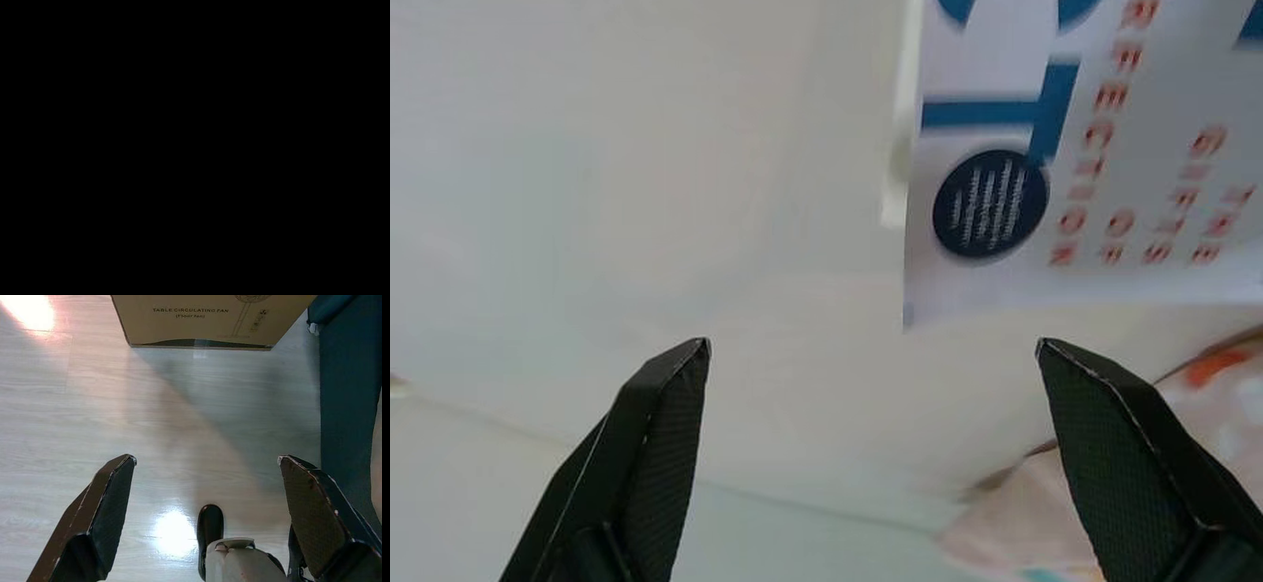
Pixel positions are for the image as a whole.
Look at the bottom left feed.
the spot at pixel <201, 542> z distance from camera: 59.5 centimeters
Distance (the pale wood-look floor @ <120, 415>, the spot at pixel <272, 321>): 44.5 centimeters
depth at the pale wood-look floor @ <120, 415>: 66.4 centimeters
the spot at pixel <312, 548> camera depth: 8.1 centimeters
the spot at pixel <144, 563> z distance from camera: 59.7 centimeters
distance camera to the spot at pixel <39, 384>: 67.0 centimeters
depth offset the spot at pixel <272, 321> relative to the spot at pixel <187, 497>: -8.8 centimeters
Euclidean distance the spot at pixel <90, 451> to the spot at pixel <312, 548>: 64.0 centimeters
